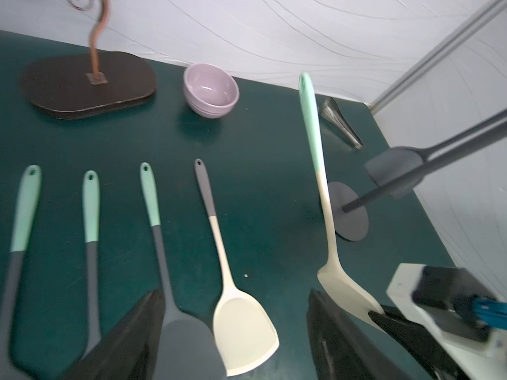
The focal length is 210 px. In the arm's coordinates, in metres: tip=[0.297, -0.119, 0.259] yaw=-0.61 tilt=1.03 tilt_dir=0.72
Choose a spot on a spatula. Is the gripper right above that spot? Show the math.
Spatula: at (189, 359)
Going straight down, the gripper lands at: (169, 309)
Gap right in the picture ~ 0.031 m
Gap up in the picture ~ -0.053 m
Picture right, in the arm's axes = (cos(yaw), sin(yaw)) = (cos(-0.61), sin(-0.61)) = (0.820, -0.573)
Picture up, in the arm's axes = (-sin(yaw), cos(yaw)) = (0.573, 0.820)
Move = gap right * picture right + gap up * picture up = 0.031 * (0.820, -0.573) + (-0.053) * (0.573, 0.820) = (-0.005, -0.061) m
New position = tip + move = (0.297, -0.119) + (-0.005, -0.061) = (0.292, -0.180) m
Distance to move = sqrt((-0.005)**2 + (-0.061)**2) = 0.061 m
Lined up (within 0.02 m)? 0.061 >= 0.02, so no
